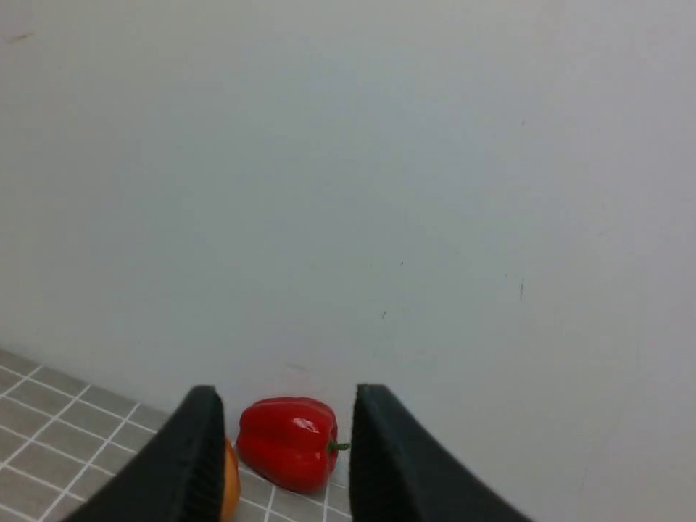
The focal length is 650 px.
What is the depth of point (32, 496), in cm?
41.5
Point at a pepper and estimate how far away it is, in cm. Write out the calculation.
Location: (286, 441)
Opposite edges: (243, 411), (335, 464)
Apparent span = √((335 - 243)² + (464 - 411)²) = 106 px
True span ≈ 8.7 cm
Depth = focal length × true span / apparent span = 650 × 8.7 / 106 = 53.3 cm
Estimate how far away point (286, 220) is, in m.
0.53
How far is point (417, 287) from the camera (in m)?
0.54
